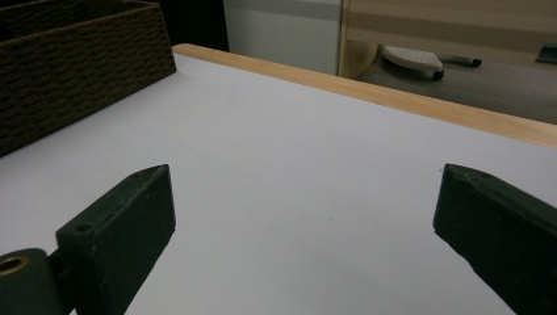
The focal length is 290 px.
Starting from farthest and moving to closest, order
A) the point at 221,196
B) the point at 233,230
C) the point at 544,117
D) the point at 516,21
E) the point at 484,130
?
1. the point at 544,117
2. the point at 516,21
3. the point at 484,130
4. the point at 221,196
5. the point at 233,230

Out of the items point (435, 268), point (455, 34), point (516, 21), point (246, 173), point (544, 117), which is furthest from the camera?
point (544, 117)

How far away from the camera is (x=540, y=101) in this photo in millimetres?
1370

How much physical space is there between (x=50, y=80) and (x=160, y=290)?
341 millimetres

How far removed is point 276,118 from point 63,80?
302mm

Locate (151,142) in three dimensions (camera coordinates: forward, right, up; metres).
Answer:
(0.377, -0.167, 0.020)

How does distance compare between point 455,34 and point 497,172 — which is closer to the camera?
point 497,172

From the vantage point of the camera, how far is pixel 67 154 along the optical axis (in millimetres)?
368

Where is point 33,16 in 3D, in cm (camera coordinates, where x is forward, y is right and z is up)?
(54.1, -46.5, 26.8)

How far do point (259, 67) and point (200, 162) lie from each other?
30.5 cm

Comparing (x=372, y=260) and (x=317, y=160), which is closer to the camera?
(x=372, y=260)

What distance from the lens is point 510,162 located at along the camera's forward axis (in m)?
0.308

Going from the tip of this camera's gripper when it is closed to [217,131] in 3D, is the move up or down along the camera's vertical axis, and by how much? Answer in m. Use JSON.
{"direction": "up", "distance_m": 0.041}

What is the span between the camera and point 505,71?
163.1cm

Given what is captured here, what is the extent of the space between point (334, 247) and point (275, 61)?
5.055ft

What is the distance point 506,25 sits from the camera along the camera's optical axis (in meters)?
1.034

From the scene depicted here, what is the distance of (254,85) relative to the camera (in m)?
0.483

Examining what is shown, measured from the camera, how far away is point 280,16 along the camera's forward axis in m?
1.475

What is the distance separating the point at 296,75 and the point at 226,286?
1.355 feet

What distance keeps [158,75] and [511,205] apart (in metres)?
0.547

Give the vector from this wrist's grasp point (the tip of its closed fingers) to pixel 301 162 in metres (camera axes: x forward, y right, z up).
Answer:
(0.217, 0.018, 0.001)

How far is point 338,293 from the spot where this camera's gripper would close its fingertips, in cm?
14.3

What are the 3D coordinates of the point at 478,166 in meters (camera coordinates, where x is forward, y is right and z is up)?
(0.306, 0.217, -0.010)

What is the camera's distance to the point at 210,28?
149.5 cm

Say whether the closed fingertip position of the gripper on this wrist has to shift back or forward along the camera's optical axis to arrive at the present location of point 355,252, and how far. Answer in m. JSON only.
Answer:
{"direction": "forward", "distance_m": 0.126}

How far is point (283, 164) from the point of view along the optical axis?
1.075 ft

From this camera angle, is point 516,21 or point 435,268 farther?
point 516,21
